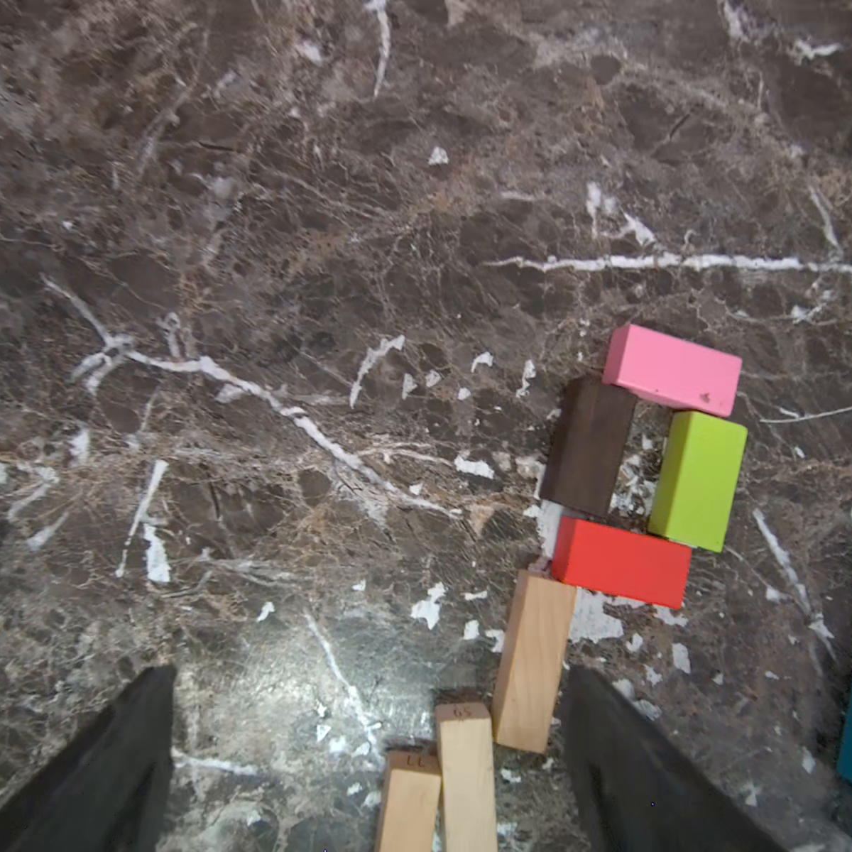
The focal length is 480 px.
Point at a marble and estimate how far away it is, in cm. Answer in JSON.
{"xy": [169, 288], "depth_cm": 23.7}
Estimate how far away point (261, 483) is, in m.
0.236
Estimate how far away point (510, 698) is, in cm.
22.5
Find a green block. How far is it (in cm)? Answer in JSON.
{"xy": [704, 454], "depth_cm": 23.6}
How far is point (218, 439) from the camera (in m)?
0.235
